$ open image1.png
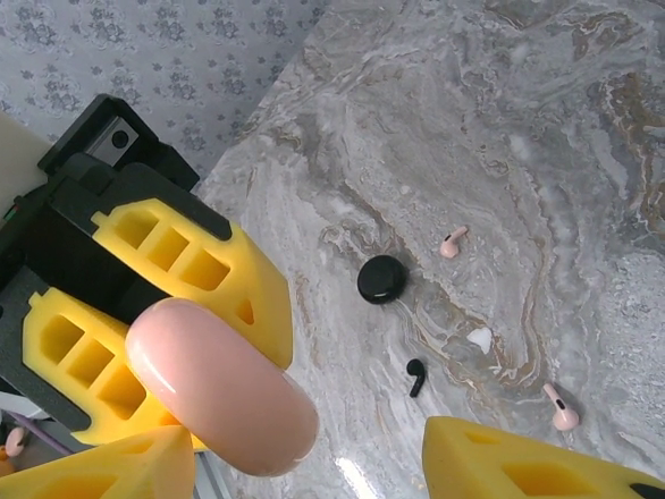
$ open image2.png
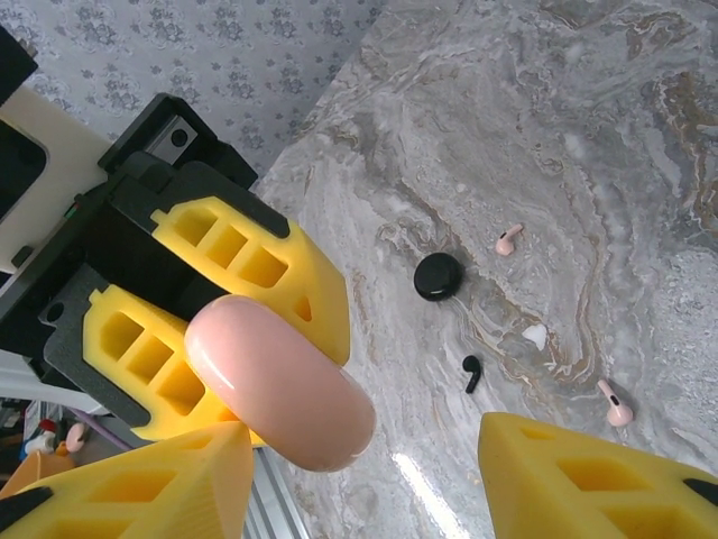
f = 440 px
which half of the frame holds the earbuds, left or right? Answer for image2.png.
right
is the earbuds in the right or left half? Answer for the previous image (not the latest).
right
